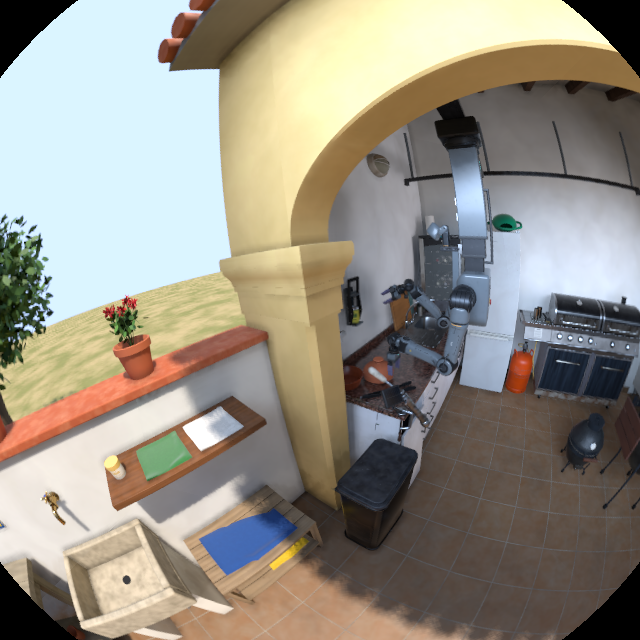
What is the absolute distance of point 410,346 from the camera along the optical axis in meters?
1.258

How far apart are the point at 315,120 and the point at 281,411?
140.4 cm

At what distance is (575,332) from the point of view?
145.8 centimetres

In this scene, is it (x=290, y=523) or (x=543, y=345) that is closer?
(x=290, y=523)

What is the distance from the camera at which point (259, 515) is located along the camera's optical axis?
1.016 m

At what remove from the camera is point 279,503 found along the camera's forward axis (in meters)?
1.106

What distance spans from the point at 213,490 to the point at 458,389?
273.8 cm

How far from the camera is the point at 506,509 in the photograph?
988 millimetres

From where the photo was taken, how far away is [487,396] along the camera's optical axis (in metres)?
2.266

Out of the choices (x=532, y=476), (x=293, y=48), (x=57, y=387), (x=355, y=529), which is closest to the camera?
(x=293, y=48)

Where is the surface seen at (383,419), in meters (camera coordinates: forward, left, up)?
(1.241, -0.354, -0.555)

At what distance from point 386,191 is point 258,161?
153.4 centimetres

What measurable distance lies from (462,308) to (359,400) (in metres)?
0.752

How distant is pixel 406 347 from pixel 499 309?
62.42 inches

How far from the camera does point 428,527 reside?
110.2cm

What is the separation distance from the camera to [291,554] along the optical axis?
96.8 centimetres

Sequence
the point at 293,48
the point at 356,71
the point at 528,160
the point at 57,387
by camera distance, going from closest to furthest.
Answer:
the point at 356,71, the point at 293,48, the point at 528,160, the point at 57,387

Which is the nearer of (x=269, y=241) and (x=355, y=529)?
(x=269, y=241)

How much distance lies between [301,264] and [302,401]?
691 millimetres

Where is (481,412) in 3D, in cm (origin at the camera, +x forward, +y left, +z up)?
(206.0, -173.1, -99.2)

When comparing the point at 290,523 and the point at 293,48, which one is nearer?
the point at 293,48

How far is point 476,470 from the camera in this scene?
56.42 inches

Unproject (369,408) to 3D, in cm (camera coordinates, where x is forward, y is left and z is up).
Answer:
(126.3, -27.5, -49.1)
